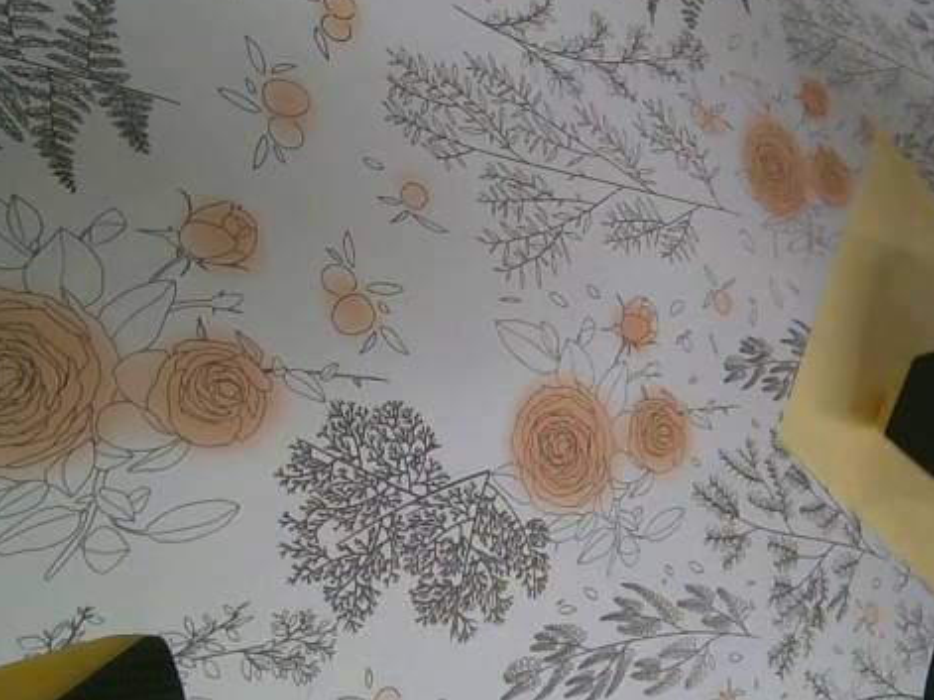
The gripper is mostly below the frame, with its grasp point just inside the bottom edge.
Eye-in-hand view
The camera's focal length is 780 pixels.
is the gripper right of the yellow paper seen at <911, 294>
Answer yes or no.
no
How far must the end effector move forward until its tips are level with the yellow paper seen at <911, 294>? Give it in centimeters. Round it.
30 centimetres
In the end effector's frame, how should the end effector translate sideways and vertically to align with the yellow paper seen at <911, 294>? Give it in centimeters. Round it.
right: 18 centimetres, then down: 5 centimetres
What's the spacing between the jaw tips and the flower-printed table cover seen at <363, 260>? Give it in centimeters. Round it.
15 centimetres
